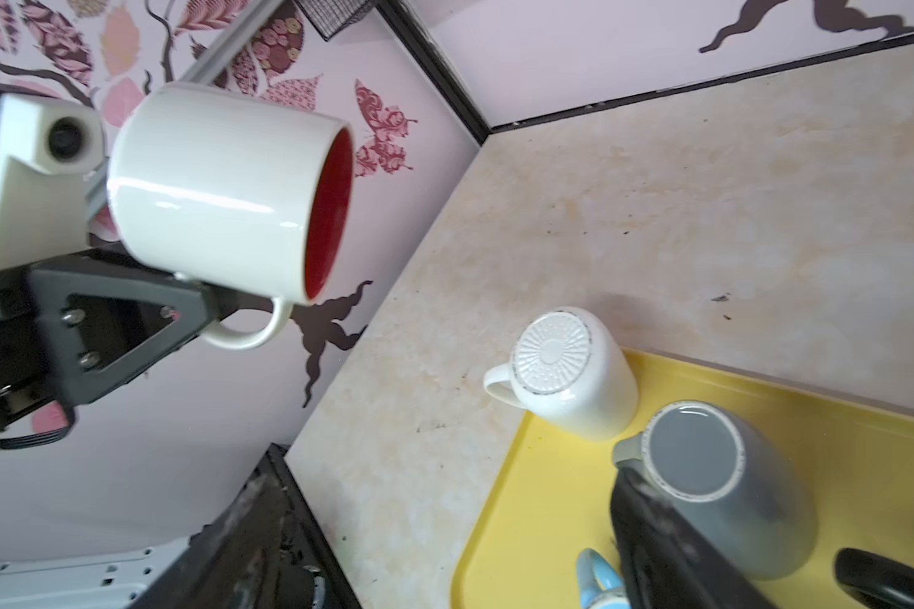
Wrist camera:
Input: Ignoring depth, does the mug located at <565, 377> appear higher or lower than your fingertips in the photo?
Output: higher
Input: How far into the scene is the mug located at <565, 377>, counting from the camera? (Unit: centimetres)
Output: 32.8 centimetres
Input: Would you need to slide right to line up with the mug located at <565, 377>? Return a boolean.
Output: true
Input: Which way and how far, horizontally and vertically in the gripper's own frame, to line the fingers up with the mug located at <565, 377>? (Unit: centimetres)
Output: 9.3 centimetres to the right, then 13.5 centimetres down
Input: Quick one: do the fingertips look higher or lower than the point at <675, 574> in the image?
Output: higher
